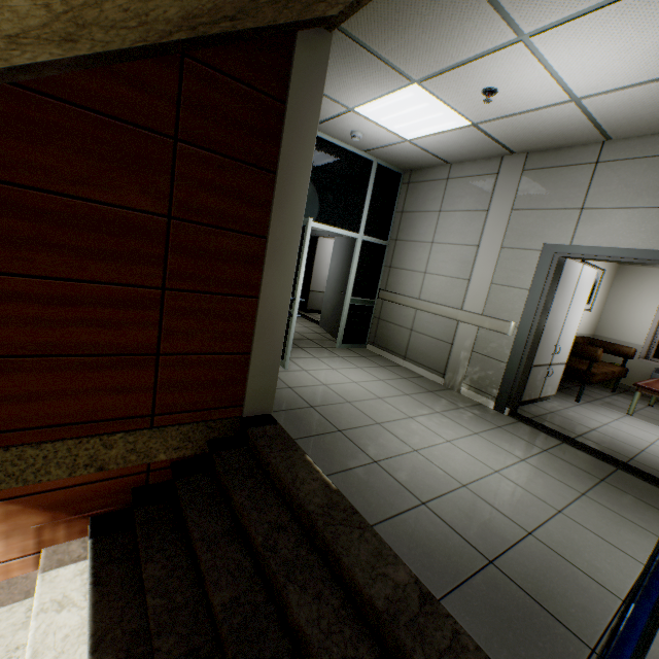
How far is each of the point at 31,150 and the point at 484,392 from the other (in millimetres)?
5028

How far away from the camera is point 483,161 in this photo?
4.66m

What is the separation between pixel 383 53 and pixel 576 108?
1872 mm

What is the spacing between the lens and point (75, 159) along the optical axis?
6.35ft

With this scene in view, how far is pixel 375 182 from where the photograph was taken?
18.3ft

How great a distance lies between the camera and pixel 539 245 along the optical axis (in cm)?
405

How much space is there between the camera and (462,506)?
2.36 metres

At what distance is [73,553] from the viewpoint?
2.40 m

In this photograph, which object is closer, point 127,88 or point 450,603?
point 450,603

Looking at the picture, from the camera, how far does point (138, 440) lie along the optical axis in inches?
100

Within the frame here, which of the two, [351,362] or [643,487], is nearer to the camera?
[643,487]

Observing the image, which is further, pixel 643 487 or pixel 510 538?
pixel 643 487

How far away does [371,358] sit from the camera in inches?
228

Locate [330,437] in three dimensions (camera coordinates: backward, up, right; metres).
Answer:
(-2.95, -0.96, 0.00)

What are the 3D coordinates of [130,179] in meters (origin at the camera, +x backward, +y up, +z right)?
(-2.11, 0.96, -1.27)

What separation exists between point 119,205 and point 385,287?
467 cm

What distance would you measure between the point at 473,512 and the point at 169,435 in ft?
7.77

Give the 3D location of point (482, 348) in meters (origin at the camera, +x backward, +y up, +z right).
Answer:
(-4.59, -0.27, 2.13)

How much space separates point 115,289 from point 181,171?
3.02 feet

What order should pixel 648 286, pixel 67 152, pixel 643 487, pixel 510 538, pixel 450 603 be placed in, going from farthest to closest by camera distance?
pixel 648 286
pixel 643 487
pixel 510 538
pixel 67 152
pixel 450 603

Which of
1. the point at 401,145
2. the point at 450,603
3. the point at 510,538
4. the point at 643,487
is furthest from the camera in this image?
the point at 401,145

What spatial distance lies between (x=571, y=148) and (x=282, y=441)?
4515mm

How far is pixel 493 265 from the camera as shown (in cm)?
447
